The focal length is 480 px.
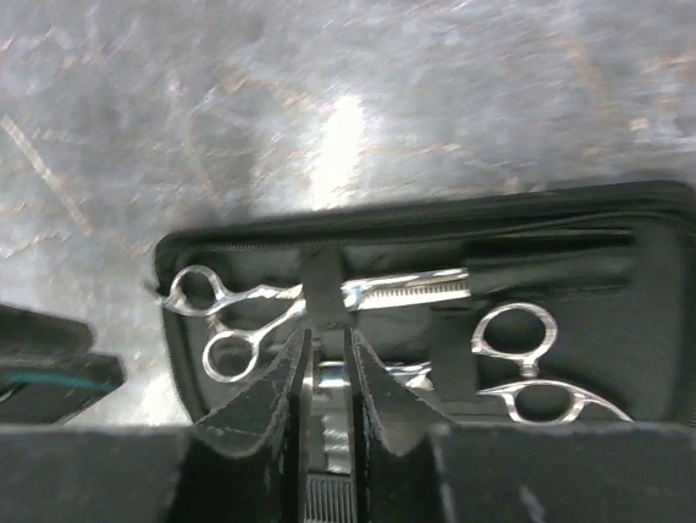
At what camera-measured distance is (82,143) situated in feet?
0.731

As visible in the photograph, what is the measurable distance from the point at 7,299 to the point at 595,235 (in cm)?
30.4

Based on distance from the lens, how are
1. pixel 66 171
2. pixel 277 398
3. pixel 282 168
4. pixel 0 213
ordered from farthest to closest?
pixel 0 213 → pixel 66 171 → pixel 282 168 → pixel 277 398

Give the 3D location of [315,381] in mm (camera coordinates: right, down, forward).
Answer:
(-15, 54, 212)

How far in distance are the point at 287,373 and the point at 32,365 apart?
102mm

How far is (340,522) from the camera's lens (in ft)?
0.788

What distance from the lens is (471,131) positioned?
6.80 inches

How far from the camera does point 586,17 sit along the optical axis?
153 mm

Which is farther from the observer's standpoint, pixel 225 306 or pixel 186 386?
pixel 186 386

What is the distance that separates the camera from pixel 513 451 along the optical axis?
0.034 meters

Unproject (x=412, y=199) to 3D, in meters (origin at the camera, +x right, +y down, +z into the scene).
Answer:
(0.025, -0.024, 0.186)

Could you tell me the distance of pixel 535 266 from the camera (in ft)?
0.554

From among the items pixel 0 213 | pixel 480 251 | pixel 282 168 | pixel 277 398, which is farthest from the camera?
pixel 0 213

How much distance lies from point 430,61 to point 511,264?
0.252ft

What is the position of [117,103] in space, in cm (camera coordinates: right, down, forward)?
(-10.3, -7.1, 21.1)

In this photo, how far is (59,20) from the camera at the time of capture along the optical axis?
0.678ft

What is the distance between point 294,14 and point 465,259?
0.111m

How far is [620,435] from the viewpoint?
35mm

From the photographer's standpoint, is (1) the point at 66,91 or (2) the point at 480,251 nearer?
(2) the point at 480,251

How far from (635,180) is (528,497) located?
6.38 inches

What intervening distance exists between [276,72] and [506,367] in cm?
14.5

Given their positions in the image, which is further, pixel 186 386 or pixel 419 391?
pixel 186 386

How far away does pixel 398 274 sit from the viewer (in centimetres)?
18.9
